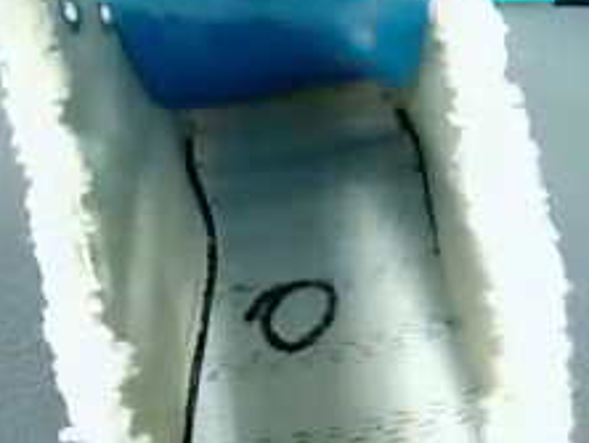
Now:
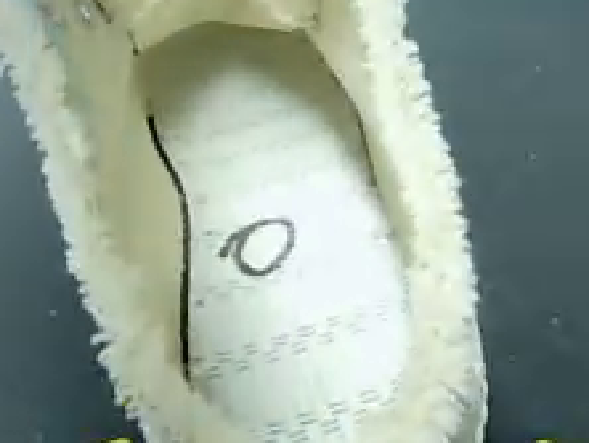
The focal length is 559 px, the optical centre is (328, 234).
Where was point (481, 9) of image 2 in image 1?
[543, 66]
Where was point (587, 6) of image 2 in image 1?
out of view
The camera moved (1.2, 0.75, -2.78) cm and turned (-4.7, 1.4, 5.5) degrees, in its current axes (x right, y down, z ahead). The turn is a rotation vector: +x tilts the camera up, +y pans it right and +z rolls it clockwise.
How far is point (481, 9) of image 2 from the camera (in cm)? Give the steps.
Match in image 1: (543, 66)
Lens distortion: too large to triangulate
Depth ≈ 32.3 cm
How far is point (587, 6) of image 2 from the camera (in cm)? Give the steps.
Match in image 1: out of view, so can't triangulate
Depth ≈ 32.2 cm
